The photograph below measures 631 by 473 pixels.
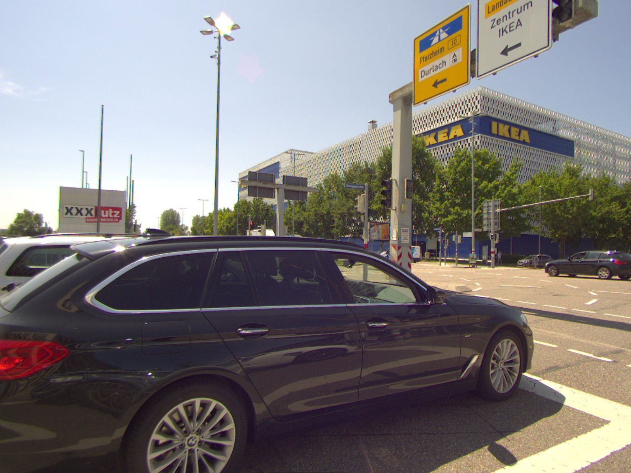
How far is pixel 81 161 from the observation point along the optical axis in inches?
2156

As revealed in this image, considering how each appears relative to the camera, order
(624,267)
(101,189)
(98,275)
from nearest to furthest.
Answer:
1. (98,275)
2. (624,267)
3. (101,189)

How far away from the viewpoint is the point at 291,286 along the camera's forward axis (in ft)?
12.4

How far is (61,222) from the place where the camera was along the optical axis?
31.7 m

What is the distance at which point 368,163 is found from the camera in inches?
3018

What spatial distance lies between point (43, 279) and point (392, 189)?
33.8 ft

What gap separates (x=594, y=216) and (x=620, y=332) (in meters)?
62.6

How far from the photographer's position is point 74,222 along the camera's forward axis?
32.1 meters

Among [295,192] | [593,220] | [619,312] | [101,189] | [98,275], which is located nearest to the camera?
[98,275]

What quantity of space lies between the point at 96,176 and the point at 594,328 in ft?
99.3

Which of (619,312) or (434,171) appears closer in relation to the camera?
(619,312)

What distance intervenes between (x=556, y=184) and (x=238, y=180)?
45.9 metres

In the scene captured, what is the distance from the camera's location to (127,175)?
4362cm

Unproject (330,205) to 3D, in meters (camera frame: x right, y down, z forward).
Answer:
(3.05, -6.01, 79.68)

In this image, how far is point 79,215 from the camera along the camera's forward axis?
1271 inches

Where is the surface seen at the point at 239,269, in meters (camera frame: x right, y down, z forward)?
(-0.51, 0.21, 2.59)

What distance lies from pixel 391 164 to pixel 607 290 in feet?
27.4

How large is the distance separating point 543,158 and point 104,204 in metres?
79.7

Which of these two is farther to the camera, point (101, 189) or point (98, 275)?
point (101, 189)

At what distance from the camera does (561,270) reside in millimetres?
21678

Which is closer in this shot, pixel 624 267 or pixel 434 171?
pixel 624 267

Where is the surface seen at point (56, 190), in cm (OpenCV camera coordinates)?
(-2139, -360, 3157)

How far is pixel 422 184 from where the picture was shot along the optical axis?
212 ft
